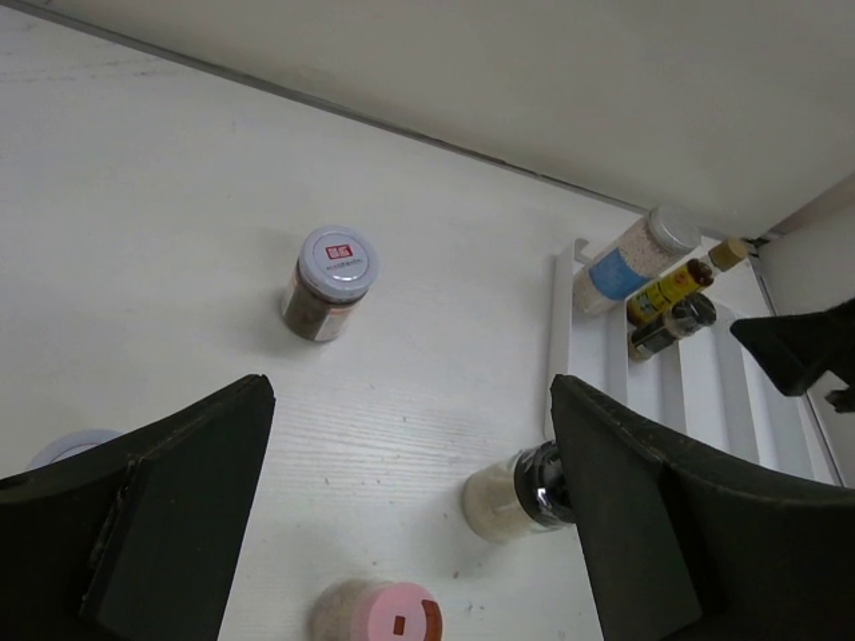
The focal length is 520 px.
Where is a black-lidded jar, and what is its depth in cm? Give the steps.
Pixel: (515, 497)
Edge pixels: (506, 460), (523, 535)
Span in pixels = sqrt((523 - 506)^2 + (535 - 460)^2) = 77 px
Real span: about 5.9 cm
Depth = focal length * real span / span in pixels = 520 * 5.9 / 77 = 39.8 cm
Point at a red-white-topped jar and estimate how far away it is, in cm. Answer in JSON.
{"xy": [331, 281], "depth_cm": 39.0}
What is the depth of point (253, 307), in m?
0.46
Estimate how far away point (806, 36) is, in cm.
57.4
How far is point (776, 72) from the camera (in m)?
0.61
